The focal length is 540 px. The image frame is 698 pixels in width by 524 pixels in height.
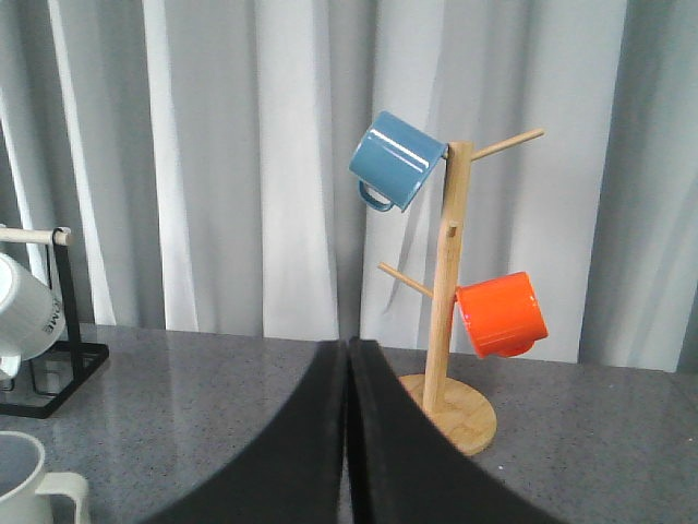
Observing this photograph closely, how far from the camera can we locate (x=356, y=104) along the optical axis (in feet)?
2.095

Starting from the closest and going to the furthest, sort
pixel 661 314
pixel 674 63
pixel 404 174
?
pixel 404 174
pixel 674 63
pixel 661 314

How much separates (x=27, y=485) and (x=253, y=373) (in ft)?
1.030

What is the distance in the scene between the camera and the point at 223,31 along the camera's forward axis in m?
0.625

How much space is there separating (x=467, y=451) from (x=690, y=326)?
0.381 metres

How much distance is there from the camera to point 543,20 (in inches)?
22.09

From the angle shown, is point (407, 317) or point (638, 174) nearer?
point (638, 174)

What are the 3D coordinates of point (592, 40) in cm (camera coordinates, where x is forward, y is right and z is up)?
(54.8, 25.0, 21.0)

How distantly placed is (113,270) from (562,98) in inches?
23.38

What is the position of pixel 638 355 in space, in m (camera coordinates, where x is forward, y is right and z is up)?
(0.674, 0.365, -0.132)

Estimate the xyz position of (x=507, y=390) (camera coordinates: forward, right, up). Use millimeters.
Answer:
(620, 186, -161)

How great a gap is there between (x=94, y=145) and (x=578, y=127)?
0.568m

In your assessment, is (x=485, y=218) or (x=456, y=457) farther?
(x=485, y=218)

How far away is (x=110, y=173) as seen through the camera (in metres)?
0.694

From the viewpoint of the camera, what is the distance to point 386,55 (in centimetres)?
59.3

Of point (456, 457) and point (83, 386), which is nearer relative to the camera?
point (456, 457)

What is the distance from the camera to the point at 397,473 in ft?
0.217

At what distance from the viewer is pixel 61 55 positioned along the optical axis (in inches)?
24.47

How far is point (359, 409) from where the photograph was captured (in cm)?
8.6

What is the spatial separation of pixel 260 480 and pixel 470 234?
24.92 inches

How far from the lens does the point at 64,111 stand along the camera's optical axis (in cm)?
64.8

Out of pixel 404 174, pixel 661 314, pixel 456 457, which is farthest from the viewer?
pixel 661 314

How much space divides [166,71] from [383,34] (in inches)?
9.65
